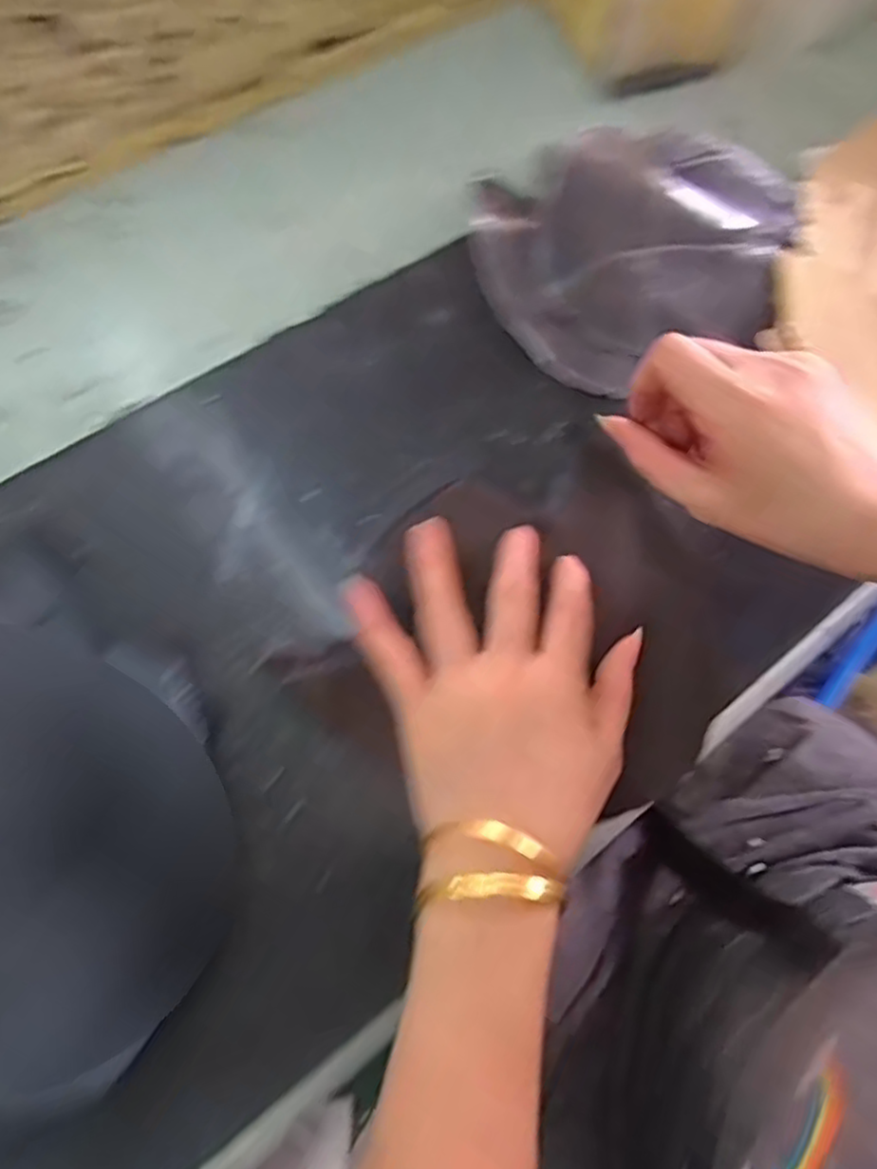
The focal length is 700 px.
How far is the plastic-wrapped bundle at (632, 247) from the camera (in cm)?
41.7
